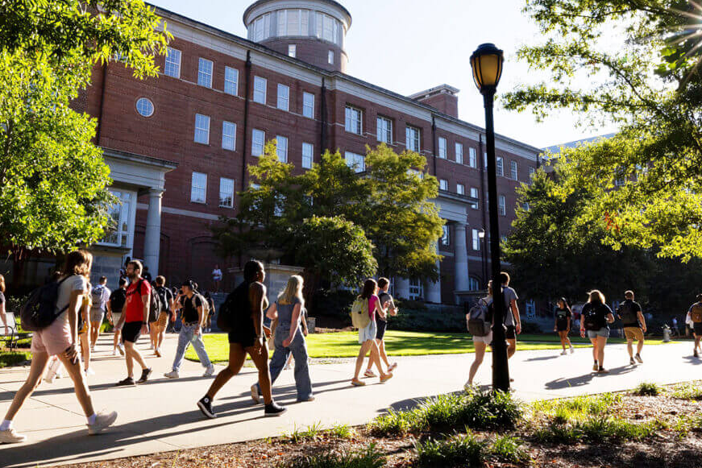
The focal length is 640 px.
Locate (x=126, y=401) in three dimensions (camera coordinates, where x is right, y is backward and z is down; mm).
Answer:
(-2887, -8083, 2126)

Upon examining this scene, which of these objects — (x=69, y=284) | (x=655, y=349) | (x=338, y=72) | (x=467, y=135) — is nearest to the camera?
(x=69, y=284)

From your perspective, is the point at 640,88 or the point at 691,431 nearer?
the point at 691,431

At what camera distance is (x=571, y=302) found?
151 ft

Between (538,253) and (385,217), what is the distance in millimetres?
15531

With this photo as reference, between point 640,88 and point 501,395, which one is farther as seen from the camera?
point 640,88

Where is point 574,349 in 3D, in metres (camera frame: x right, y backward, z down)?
(7.60, -23.30, 3.89)

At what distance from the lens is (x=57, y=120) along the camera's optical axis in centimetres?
2109

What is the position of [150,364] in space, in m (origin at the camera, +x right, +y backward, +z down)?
(-3.87, -12.13, 2.48)

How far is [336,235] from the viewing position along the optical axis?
2960 cm

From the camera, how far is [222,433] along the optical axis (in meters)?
6.45

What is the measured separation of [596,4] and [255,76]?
31.6 meters

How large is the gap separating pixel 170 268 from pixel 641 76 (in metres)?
27.9

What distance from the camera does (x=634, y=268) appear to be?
4463cm

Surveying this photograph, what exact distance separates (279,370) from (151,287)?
3388 millimetres

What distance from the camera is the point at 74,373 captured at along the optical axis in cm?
574

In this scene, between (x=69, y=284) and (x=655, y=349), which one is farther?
(x=655, y=349)

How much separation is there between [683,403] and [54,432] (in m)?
8.51

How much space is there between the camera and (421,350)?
19.5m

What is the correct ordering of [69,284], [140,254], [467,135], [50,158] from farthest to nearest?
1. [467,135]
2. [140,254]
3. [50,158]
4. [69,284]

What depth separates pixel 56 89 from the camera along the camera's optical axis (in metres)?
20.9

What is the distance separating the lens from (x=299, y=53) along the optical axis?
52.4 meters

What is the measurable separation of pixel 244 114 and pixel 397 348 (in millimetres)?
23818
